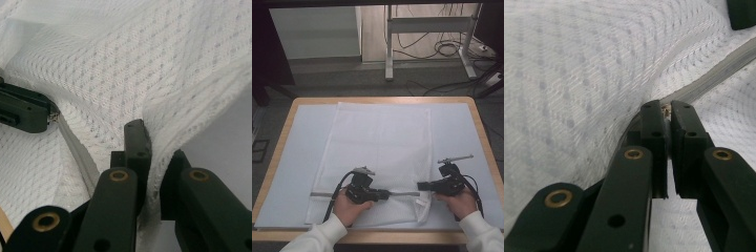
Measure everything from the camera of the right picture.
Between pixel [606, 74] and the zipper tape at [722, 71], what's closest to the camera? pixel [606, 74]
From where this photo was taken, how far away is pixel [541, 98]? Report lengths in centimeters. 10.6 centimeters
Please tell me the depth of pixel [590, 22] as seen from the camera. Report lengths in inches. 5.0 inches
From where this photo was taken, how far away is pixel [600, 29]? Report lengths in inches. 5.0 inches
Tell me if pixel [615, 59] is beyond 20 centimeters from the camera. no
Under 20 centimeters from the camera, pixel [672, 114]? yes
